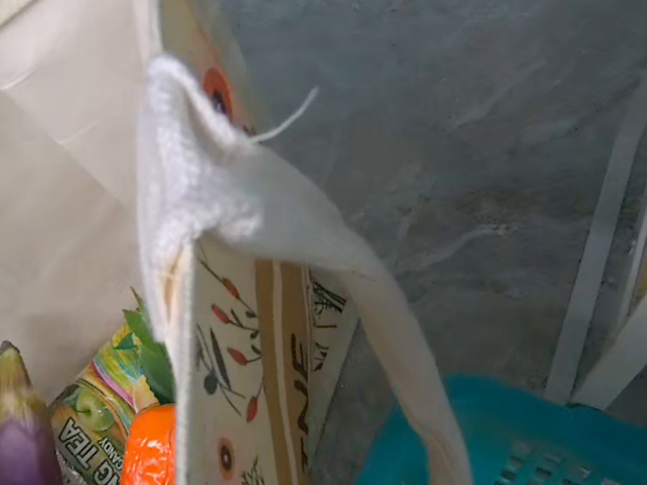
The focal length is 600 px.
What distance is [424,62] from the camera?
49.4 cm

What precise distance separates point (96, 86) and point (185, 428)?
130mm

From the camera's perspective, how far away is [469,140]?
45.7cm

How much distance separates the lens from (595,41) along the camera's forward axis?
1.583ft

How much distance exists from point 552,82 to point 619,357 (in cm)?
28.6

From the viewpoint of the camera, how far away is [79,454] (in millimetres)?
278

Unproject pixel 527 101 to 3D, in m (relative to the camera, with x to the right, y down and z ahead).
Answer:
(0.127, -0.084, 0.467)

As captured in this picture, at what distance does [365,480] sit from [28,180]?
189mm

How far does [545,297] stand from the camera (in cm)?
39.7

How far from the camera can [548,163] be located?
441 millimetres

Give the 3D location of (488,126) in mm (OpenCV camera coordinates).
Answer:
(103, -69, 461)

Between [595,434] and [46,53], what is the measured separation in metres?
0.234

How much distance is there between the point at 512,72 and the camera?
1.576 feet

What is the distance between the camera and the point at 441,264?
1.359ft

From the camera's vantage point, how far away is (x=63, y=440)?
280 millimetres

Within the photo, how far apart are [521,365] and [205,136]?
0.319m

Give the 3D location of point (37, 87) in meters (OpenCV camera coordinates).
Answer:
(-0.083, -0.043, 0.169)

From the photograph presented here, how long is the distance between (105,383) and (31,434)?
4.9cm
